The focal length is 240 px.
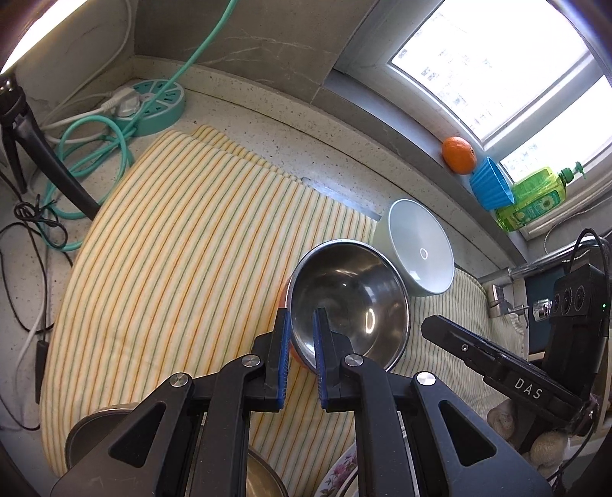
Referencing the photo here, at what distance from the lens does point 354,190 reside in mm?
342

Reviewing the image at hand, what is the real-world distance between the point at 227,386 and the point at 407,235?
0.250 m

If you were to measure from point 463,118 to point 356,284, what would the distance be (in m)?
0.468

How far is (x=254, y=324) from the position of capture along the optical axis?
0.185 meters

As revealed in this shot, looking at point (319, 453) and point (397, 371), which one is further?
point (397, 371)

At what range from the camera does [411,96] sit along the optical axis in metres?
0.336

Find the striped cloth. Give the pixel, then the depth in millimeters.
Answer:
(172,244), 179 millimeters

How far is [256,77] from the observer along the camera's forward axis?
0.916 ft

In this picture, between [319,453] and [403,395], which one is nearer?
[403,395]

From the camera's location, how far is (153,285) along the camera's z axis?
0.532 feet

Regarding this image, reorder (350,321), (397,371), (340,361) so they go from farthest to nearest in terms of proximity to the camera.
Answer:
(397,371) → (350,321) → (340,361)

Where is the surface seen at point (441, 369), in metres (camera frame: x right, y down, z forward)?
(0.186, 0.153, 0.243)

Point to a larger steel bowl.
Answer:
(264, 479)

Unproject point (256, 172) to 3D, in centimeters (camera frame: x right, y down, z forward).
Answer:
(-4.9, -9.0, 24.4)

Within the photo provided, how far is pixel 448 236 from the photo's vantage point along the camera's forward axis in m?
0.418

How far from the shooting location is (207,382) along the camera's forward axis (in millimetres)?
70

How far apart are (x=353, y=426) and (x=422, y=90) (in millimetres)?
531

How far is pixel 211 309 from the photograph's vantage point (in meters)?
0.176
